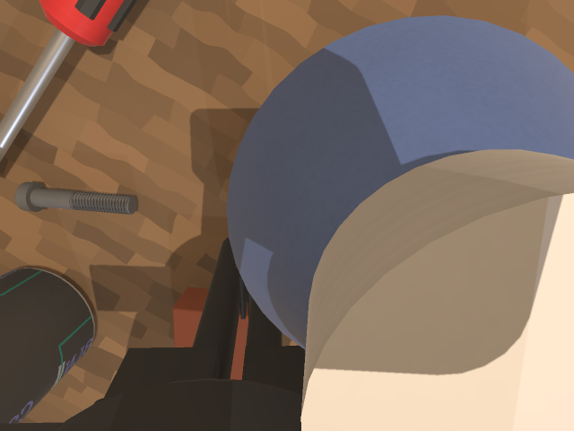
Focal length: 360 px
which one is more distant the bolt located at <67, 199> or the screwdriver located at <72, 27>
Answer:
The bolt.
how far away is the bottle located at <429, 247> from the camera in this shot
Answer:
Roughly 1.7cm.
Camera-to-point at <556, 29> range?
Answer:
Roughly 12.4cm.
Range to the point at <74, 35>?
Answer:
Roughly 12.1cm.
Am I right that the point at <104, 38> is closer to the camera than the point at <14, 186>, or not? Return a boolean.
Answer:
True
Depth order question: does the point at <164, 331> come after the point at <25, 10> going away from the camera? Return a boolean.
Answer:
True
Could you estimate how far the point at <77, 101> is from the camera?
Answer:
Roughly 14.7cm.
